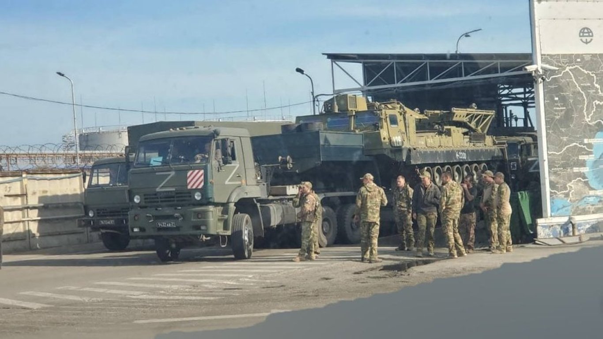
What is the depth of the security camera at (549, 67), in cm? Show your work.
Edges: (540, 65), (558, 69)
Actual size ≈ 38.3 cm
Apparent size = √((558 − 540)² + (69 − 65)²) = 18 px
Focal length ≈ 770 px
Depth = focal length × actual size ÷ apparent size = 770 × 38.3 ÷ 18 = 1638.4 cm
